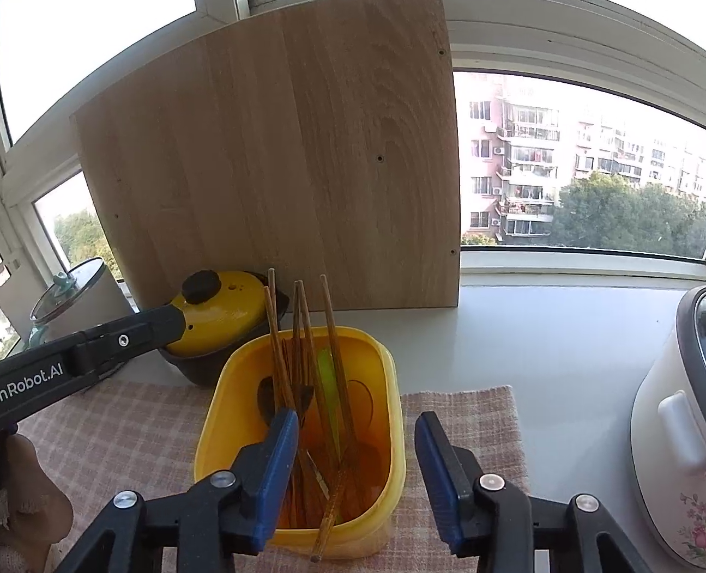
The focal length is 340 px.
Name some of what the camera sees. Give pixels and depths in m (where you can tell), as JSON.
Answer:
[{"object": "white counter", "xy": [556, 331], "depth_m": 0.381}, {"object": "tub", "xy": [387, 386]}, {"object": "wood board", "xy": [289, 168], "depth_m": 0.377}]

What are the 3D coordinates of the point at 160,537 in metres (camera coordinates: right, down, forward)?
(-0.047, 0.058, 0.053)

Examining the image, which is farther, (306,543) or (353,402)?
(353,402)

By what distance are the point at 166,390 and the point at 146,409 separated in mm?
40

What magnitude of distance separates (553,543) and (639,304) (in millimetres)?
537

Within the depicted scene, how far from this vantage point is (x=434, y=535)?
0.701 feet

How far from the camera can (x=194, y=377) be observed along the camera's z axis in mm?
359

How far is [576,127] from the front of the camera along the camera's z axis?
0.373m

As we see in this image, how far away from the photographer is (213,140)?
1.193 feet

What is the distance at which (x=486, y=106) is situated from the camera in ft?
1.275

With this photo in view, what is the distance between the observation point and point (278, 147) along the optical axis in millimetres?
363

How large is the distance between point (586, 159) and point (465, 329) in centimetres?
33.3

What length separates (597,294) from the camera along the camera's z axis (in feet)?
1.405

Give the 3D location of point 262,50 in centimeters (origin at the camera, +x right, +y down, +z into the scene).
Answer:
(-9.9, -27.0, 30.0)

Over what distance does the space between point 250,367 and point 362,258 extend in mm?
236

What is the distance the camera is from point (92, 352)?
8.7 cm

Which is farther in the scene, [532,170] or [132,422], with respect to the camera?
[532,170]

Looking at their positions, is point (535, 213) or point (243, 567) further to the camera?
point (535, 213)
